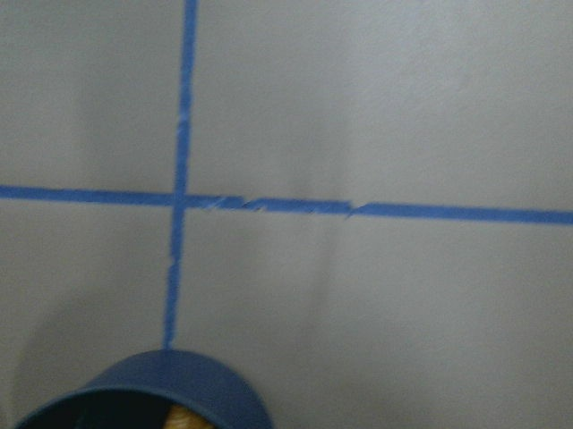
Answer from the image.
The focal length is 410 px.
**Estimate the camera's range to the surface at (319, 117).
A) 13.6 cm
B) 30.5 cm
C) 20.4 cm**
B

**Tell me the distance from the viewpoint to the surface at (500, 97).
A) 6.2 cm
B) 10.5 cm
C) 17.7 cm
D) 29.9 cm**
D

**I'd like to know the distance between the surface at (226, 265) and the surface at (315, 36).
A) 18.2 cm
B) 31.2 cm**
A

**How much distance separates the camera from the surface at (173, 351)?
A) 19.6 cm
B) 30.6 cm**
B

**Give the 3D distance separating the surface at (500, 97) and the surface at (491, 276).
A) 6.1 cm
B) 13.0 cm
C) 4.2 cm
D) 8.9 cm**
B

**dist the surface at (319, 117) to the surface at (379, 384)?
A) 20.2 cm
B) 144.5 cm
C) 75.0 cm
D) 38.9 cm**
A

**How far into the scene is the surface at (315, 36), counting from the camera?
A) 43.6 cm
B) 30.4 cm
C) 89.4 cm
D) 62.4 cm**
B

